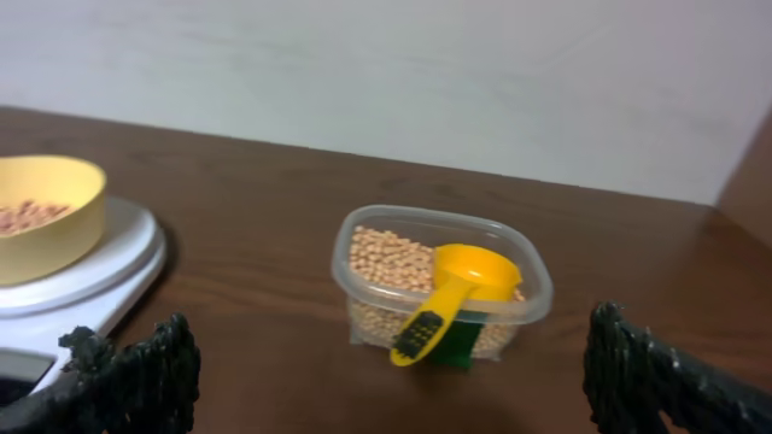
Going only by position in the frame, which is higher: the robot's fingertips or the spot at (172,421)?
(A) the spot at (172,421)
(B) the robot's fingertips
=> (B) the robot's fingertips
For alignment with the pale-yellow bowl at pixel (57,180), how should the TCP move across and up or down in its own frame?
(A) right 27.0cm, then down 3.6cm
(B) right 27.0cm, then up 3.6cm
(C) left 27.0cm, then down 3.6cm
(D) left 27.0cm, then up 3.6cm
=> (C) left 27.0cm, then down 3.6cm
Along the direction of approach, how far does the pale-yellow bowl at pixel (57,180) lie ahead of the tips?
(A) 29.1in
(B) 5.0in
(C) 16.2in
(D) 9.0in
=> (D) 9.0in
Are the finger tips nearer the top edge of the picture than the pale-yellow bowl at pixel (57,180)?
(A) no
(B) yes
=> (A) no
